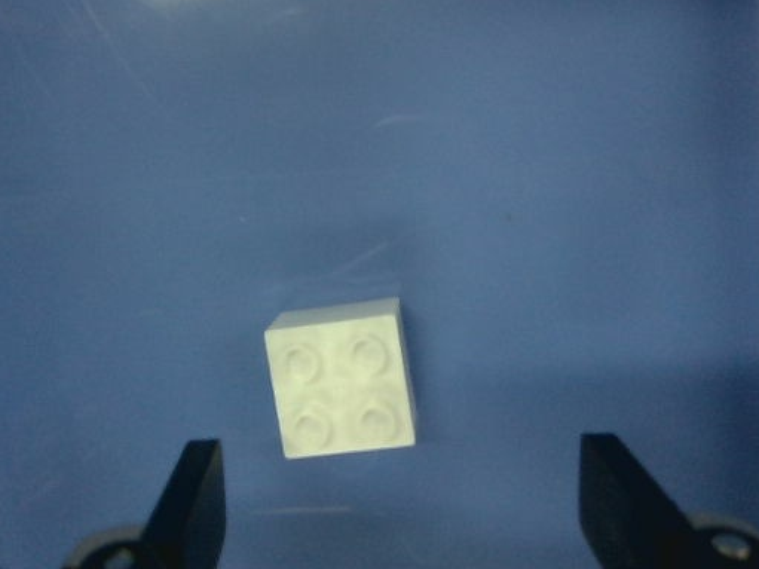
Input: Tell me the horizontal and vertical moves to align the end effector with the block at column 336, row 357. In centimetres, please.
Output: 1.4 left; 2.4 up
